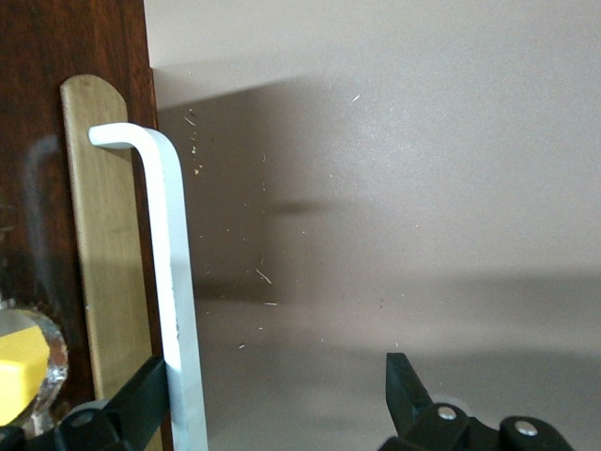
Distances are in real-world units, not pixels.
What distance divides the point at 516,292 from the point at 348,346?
12.0cm

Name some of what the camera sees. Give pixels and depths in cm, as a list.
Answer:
- handle bar (177,301): 14.1 cm

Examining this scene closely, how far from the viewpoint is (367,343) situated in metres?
0.268

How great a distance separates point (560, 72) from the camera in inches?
8.23

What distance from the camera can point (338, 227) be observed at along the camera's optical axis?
26.7 centimetres

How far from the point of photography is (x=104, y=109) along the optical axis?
168 millimetres

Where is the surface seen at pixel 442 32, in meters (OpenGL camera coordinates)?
(0.089, 0.125, -0.230)

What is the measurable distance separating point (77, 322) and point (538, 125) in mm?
264

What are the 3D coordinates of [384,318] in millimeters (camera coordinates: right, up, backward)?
(58, -64, -261)

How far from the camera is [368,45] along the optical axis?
0.810ft

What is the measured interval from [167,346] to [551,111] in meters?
0.241

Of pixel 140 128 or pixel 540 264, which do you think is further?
pixel 540 264

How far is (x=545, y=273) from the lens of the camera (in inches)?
8.72

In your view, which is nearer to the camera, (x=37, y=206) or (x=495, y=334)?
(x=37, y=206)

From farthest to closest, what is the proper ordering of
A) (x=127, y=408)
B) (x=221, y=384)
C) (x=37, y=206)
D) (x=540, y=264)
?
(x=221, y=384), (x=540, y=264), (x=37, y=206), (x=127, y=408)

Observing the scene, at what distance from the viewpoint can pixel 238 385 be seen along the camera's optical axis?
31.4 cm

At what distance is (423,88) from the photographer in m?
0.237
